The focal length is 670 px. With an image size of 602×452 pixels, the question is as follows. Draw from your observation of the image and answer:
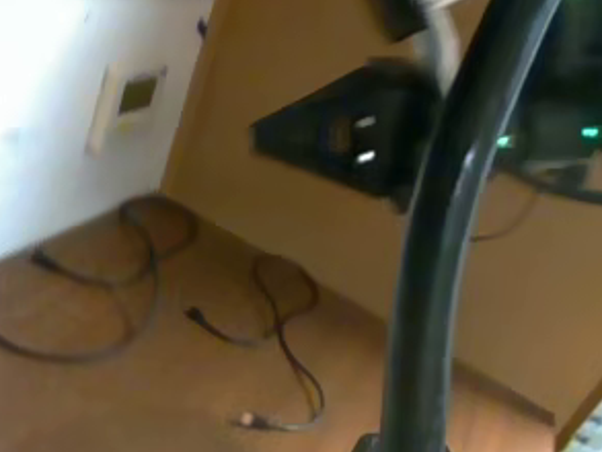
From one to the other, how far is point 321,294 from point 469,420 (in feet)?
1.064

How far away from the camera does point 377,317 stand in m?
1.144

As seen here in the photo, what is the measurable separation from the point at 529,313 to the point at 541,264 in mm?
91

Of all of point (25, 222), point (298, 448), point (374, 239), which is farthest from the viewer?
point (374, 239)

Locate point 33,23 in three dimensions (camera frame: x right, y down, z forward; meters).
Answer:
(-0.282, -0.218, 0.779)

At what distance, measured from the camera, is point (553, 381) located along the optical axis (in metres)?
1.062

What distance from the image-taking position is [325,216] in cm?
114.3

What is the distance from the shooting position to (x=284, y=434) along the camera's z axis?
839 mm

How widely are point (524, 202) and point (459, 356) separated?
306mm

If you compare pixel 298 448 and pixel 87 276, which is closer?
pixel 298 448

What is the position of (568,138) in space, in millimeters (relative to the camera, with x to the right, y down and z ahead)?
(158, -52, 375)

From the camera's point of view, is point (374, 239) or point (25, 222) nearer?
point (25, 222)

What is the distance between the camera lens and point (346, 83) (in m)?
0.375

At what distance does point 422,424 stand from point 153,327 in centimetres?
89.4

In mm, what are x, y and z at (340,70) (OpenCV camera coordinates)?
(65, -241, 1046)

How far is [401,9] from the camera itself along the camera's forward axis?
0.340 meters

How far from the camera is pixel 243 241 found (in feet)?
3.963

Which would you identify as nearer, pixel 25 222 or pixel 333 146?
pixel 333 146

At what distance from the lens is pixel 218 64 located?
113.5 cm

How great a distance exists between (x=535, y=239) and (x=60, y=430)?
0.690m

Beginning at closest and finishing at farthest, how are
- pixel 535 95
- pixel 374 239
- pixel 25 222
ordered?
pixel 535 95 → pixel 25 222 → pixel 374 239

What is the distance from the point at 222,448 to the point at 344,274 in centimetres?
44.6

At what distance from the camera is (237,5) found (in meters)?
1.087
